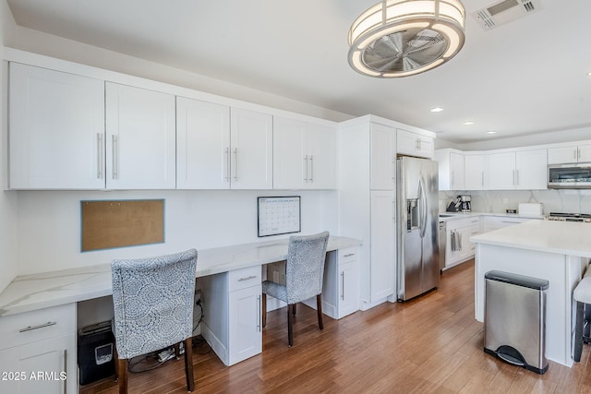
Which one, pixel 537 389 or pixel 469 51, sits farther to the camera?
pixel 469 51

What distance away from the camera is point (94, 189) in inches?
75.7

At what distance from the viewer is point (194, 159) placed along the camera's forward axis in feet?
7.68

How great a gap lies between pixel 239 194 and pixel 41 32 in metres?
1.97

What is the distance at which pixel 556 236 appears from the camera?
2.56 metres

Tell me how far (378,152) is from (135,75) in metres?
2.55

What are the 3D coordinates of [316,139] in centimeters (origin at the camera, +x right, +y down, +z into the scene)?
(25, -68, 320)

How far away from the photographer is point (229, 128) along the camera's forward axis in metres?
2.53

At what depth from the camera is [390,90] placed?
3.11 metres

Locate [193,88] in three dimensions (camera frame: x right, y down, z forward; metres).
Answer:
(-1.00, -1.07, 2.66)

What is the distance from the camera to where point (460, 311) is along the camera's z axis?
3100 mm

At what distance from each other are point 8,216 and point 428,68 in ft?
9.03

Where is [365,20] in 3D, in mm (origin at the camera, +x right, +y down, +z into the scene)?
(332, -840, 1291)

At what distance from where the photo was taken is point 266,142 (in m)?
2.78

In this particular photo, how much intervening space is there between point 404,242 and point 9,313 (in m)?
3.39

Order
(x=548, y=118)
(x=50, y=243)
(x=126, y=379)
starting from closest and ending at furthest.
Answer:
(x=126, y=379), (x=50, y=243), (x=548, y=118)

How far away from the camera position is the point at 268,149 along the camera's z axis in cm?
279

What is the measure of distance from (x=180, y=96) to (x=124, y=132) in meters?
0.54

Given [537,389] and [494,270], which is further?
[494,270]

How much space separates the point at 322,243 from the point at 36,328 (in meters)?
2.00

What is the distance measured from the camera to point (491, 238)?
2.48 meters

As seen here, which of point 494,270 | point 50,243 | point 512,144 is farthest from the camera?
point 512,144
